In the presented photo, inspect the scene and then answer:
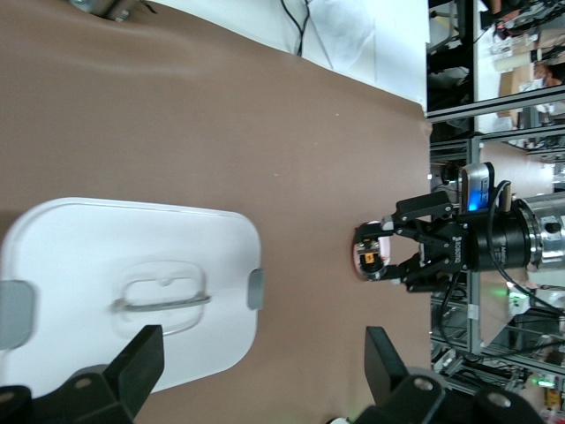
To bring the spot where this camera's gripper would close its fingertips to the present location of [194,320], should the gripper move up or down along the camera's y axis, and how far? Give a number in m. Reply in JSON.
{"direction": "down", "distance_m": 0.080}

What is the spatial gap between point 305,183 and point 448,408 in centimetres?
75.7

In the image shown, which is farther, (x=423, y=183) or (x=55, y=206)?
(x=423, y=183)

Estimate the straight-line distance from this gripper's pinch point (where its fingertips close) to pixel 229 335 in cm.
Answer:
37.0

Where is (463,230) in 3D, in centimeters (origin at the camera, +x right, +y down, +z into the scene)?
(20.2, 1.6, 38.6)

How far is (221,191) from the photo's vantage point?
0.673 meters

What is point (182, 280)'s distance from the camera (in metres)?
0.453

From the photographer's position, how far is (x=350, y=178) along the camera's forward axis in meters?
0.976

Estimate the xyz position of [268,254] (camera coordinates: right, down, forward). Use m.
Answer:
(-0.037, 0.087, 0.761)

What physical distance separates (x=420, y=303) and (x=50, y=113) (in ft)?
4.202

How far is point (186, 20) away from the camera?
0.605 m

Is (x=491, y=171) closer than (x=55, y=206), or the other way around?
(x=55, y=206)

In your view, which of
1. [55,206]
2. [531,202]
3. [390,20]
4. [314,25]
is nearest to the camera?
[55,206]

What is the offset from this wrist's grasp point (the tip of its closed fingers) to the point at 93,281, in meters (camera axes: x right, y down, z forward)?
(-0.202, 0.010, 0.212)

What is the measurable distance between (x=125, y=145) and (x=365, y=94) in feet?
2.401

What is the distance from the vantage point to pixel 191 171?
2.059 ft

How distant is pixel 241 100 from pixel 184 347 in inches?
19.12

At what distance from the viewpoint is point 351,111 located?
97.7cm

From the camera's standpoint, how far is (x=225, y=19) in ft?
2.251

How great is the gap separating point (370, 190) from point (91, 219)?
0.827 metres

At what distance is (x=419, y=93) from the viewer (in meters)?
1.290

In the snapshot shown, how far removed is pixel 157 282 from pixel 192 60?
16.19 inches

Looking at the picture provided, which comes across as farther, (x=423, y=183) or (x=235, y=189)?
(x=423, y=183)

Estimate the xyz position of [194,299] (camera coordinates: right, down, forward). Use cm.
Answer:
(-12.4, 11.4, 46.6)

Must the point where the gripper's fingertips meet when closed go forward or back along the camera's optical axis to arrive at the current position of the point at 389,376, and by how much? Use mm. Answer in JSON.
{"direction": "back", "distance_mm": 50}

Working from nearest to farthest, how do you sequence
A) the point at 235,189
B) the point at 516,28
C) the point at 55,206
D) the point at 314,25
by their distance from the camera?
the point at 55,206 → the point at 235,189 → the point at 314,25 → the point at 516,28

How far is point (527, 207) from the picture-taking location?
1.218 ft
